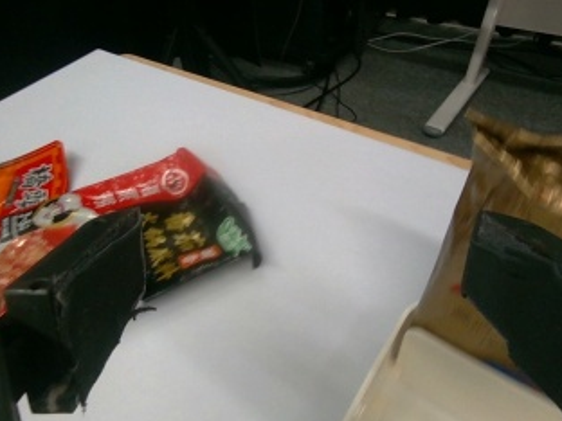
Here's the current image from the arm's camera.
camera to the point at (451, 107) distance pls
150.2 centimetres
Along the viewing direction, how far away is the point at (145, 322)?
29.1 centimetres
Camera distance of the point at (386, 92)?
164.3 centimetres
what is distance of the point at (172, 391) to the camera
25.7 centimetres
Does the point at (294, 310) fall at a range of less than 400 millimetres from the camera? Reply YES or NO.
YES
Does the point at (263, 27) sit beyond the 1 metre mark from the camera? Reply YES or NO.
YES
